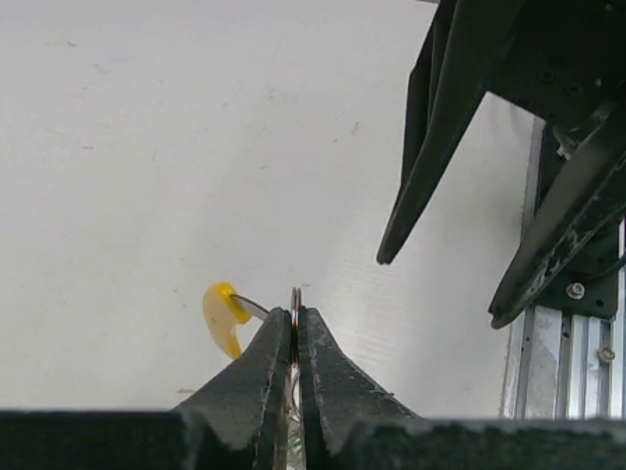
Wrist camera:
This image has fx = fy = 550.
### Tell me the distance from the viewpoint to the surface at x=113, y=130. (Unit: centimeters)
It's roughly 53.9cm from the lens.

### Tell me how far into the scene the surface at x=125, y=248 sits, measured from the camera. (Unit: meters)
Somewhere near 0.475m.

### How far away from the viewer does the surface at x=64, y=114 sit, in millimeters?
I'd say 550mm.

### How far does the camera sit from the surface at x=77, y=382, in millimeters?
About 416mm from the camera.

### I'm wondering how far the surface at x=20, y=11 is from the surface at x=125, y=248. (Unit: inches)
~13.9in

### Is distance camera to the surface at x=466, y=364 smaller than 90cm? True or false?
True.

